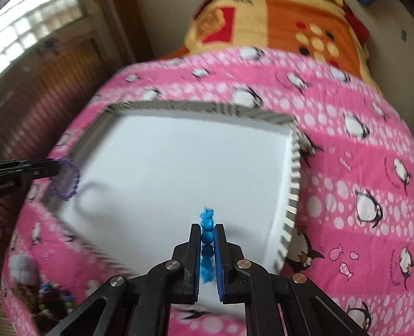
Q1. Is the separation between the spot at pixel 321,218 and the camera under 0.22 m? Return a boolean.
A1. True

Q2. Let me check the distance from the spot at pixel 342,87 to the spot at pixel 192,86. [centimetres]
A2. About 29.7 cm, straight-line.

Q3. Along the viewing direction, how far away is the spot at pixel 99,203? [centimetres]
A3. Looks like 20.8 cm.

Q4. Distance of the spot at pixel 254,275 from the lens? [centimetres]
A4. Roughly 6.5 cm.

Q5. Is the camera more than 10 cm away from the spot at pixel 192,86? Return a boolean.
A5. True

